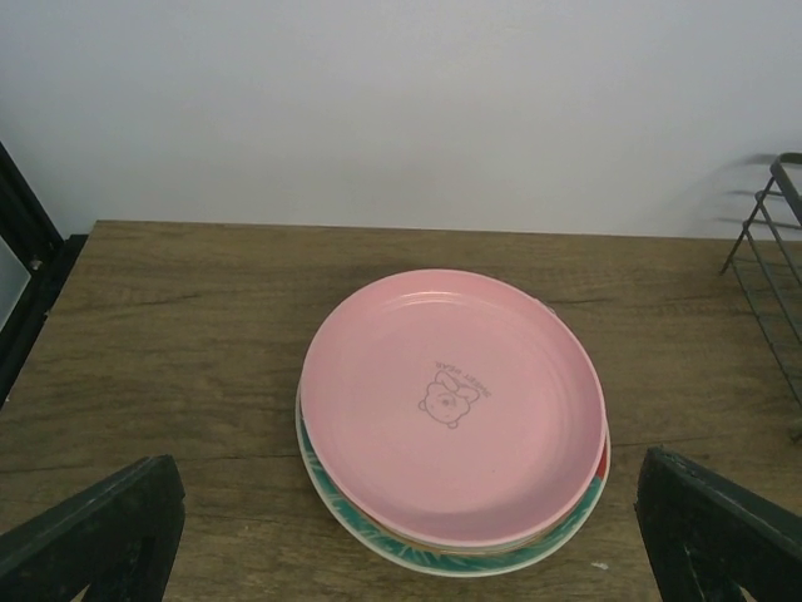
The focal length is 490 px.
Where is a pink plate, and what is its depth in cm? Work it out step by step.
Location: (453, 401)
Edge pixels: (320, 330), (587, 487)
Size in the image = sqrt((587 - 320)**2 + (487 - 330)**2) = 310 px
Real size ~ 19.5 cm
Distance = focal length * real size / size in the image = 490 * 19.5 / 310 = 30.8 cm
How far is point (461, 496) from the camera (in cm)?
29.9
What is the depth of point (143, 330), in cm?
38.6
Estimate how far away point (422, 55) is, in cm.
35.6
